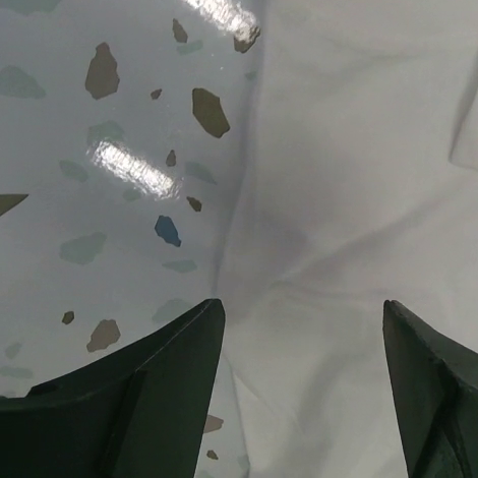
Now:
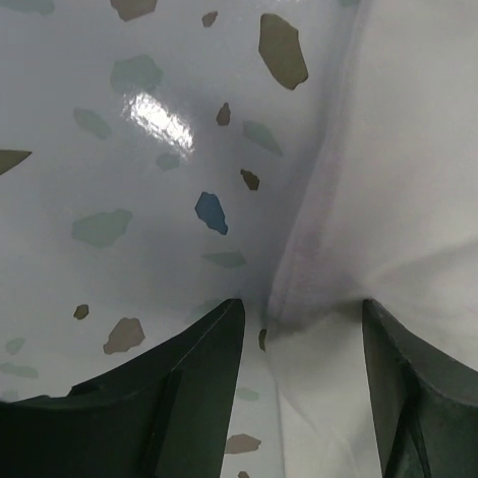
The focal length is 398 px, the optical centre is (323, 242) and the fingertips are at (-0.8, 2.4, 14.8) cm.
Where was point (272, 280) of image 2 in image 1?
[217, 280]
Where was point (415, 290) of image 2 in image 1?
[331, 279]
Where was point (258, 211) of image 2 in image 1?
[203, 226]
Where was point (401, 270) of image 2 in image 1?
[318, 264]
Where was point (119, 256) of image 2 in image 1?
[97, 270]
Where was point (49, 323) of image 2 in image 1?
[41, 329]
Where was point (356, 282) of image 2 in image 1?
[283, 276]
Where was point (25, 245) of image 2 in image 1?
[23, 266]
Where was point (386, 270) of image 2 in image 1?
[306, 265]
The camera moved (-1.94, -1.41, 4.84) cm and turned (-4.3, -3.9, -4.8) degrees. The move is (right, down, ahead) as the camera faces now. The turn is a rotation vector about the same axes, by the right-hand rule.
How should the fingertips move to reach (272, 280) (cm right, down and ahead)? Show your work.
In image 1: (217, 280)
Lens distortion: small
With the camera's turn undone = (217, 280) rotated by (4.3, 3.9, 4.8) degrees = (244, 242)
Shift in y = 242 - 280 = -38 px
Pixels from centre = 242 - 242 = 0 px
Depth = (focal length × move down - pixels from centre × move ahead) / shift = (398 × (-1.41) - 0 × 4.84) / (-38) = (-561.18 - 0) / (-38) = -561.18 / (-38) = 14.8 cm
Right of the camera = (x - centre x) × depth / focal length = (272 - 323) × 14.8 / 398 = -1.9 cm
Down from the camera = (y - centre y) × depth / focal length = (280 - 242) × 14.8 / 398 = 1.4 cm
From the fingertips = (right, down, depth) - fingertips = (-1.9, 1.4, 14.8) - (-0.8, 2.4, 14.8) = (-1.1, -1.0, 0.0) cm
Would the fingertips close on that exact spot? maybe
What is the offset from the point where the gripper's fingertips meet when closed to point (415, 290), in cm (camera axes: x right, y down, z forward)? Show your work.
In image 1: (331, 279)
Lens distortion: small
With the camera's turn undone = (331, 279) rotated by (4.3, 3.9, 4.8) degrees = (356, 251)
Shift in x = 356 - 415 = -59 px
Pixels from centre = 356 - 323 = 33 px
Depth = (focal length × move right - pixels from centre × move ahead) / shift = (398 × (-1.94) - 33 × 4.84) / (-59) = (-772.12 - 159.72) / (-59) = -931.84 / (-59) = 15.8 cm
Right of the camera = (x - centre x) × depth / focal length = (415 - 323) × 15.8 / 398 = 3.7 cm
Down from the camera = (y - centre y) × depth / focal length = (290 - 242) × 15.8 / 398 = 1.9 cm
From the fingertips = (right, down, depth) - fingertips = (3.7, 1.9, 15.8) - (-0.8, 2.4, 14.8) = (4.5, -0.5, 1.0) cm
Would the fingertips close on that exact spot? maybe
